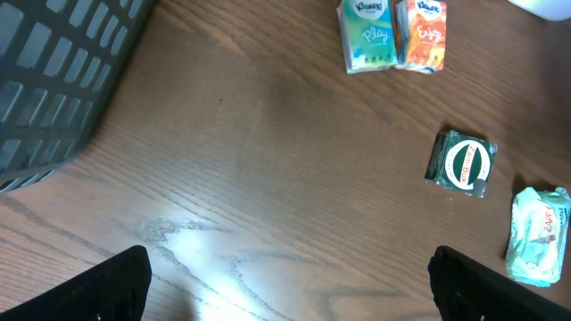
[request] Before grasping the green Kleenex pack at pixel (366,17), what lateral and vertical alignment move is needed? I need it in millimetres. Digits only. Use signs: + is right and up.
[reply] (+82, +75)
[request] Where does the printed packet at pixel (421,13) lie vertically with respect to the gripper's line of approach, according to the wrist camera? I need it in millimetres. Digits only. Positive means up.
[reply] +79
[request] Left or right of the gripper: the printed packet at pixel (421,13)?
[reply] right
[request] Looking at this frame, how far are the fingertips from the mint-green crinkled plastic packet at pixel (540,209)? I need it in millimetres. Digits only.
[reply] 389
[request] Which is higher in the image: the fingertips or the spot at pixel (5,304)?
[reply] the fingertips
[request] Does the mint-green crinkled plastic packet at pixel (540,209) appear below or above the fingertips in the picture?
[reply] above
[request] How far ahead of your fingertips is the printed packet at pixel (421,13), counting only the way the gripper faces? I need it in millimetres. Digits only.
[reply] 269
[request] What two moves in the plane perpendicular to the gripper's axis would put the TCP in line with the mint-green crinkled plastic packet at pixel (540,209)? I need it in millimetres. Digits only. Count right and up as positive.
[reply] (+300, -129)
